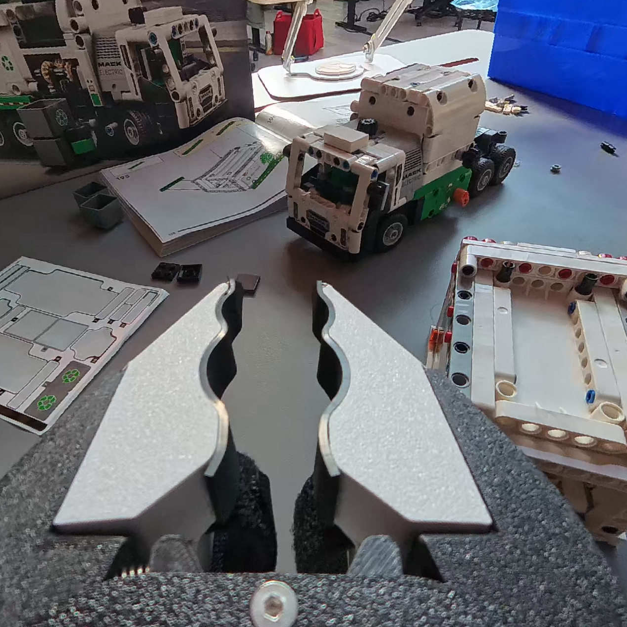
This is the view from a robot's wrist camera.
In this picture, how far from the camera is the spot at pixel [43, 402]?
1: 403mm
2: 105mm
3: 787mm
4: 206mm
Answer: 4
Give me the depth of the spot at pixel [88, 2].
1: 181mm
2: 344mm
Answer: 2
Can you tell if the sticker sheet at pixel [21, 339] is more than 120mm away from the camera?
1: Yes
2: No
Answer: 1
